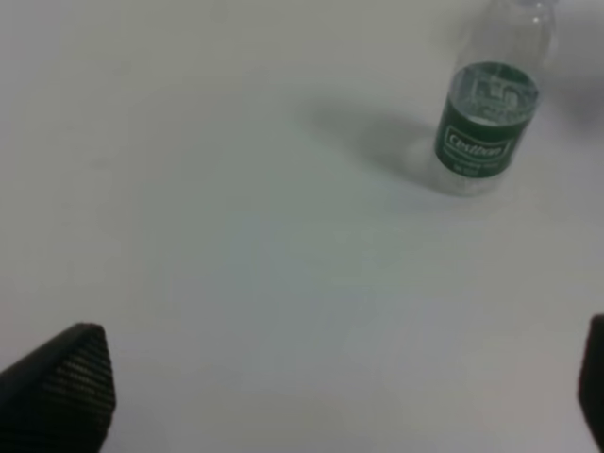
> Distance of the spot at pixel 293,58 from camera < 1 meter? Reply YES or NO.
YES
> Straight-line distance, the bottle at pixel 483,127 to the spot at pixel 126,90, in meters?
0.298 meters
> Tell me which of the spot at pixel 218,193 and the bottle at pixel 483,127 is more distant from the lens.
The spot at pixel 218,193
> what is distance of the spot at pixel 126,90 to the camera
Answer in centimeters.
49.0 centimeters
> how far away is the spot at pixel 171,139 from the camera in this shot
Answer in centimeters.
45.7 centimeters
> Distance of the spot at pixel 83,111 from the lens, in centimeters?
47.3 centimeters
